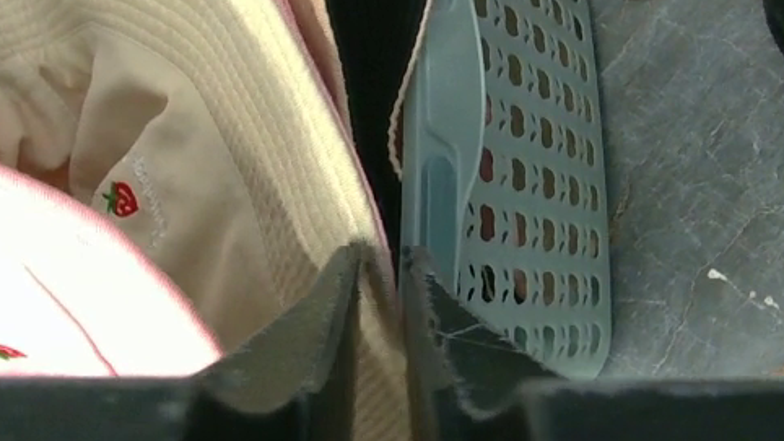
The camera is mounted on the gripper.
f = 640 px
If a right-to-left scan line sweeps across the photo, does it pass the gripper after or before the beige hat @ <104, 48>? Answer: Before.
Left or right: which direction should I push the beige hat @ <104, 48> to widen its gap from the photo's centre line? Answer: Left.
